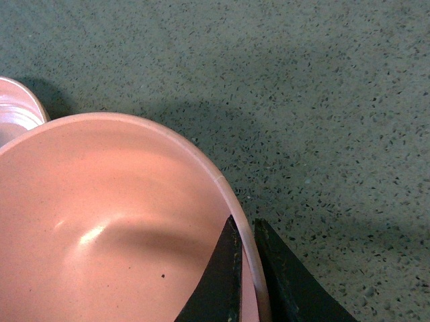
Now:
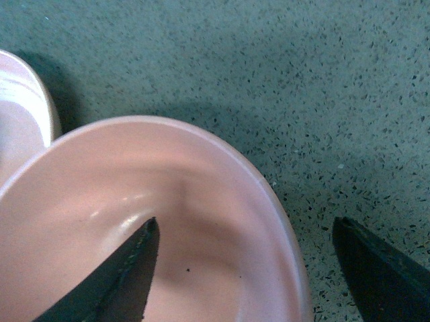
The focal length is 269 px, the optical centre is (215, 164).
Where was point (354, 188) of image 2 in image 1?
[319, 201]
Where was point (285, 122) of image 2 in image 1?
[259, 141]
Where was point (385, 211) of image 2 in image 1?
[346, 223]
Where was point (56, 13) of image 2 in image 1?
[59, 42]
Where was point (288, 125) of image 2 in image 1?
[261, 143]
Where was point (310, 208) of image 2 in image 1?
[279, 220]
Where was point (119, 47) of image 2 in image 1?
[113, 73]
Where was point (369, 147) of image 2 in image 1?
[333, 164]
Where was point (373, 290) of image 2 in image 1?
on the gripper
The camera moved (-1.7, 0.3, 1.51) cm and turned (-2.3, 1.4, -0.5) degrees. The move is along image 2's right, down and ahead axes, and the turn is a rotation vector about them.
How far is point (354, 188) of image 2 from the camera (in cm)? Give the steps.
In image 1: (319, 201)
Lens distortion: small
Without the rotation = (319, 201) rotated by (2.3, -1.4, 0.5) degrees = (311, 191)
Parallax in x = 311 - 354 = -43 px
Pixels from centre = 311 - 215 = 96 px
Depth = (focal length * move right - pixels from centre * move ahead) / parallax = (269 * (-1.7) - 96 * 1.51) / (-43) = (-457.3 - 144.96) / (-43) = -602.26 / (-43) = 14.0 cm
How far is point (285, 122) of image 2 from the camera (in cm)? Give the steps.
In image 1: (259, 141)
Lens distortion: small
Without the rotation = (259, 141) rotated by (2.3, -1.4, 0.5) degrees = (253, 131)
Parallax in x = 253 - 285 = -32 px
Pixels from centre = 253 - 215 = 38 px
Depth = (focal length * move right - pixels from centre * move ahead) / parallax = (269 * (-1.7) - 38 * 1.51) / (-32) = (-457.3 - 57.38) / (-32) = -514.68 / (-32) = 16.1 cm
